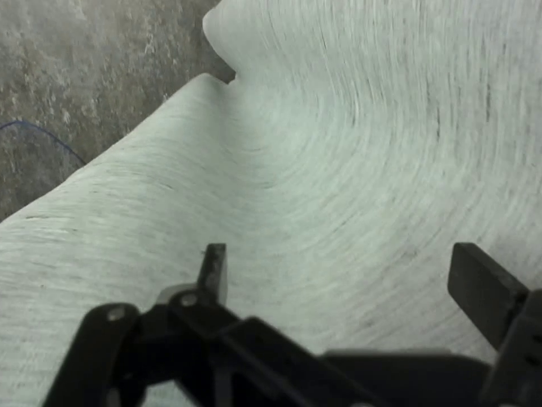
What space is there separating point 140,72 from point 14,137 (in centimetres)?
52.2

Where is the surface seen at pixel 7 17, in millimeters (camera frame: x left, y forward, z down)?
(853, 1315, -600)

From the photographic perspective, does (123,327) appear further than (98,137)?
No

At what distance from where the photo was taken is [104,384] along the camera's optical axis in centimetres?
8.3

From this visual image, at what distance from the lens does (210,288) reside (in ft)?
0.410

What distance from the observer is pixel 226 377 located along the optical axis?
0.096m

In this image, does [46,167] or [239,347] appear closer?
[239,347]

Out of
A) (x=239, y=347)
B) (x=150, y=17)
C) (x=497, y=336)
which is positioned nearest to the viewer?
(x=239, y=347)

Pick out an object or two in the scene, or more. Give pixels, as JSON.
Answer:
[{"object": "curtain", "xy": [345, 146]}]

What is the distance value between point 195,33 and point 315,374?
1481 millimetres

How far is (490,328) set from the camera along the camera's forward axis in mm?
134

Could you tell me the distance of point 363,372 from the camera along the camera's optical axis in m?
0.091

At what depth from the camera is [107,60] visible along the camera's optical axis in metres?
1.401

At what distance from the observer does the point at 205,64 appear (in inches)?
56.86

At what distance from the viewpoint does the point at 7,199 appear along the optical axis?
61.03 inches

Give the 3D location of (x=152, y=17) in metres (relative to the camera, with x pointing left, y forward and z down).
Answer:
(0.394, 1.368, -0.617)

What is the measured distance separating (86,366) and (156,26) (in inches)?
58.12
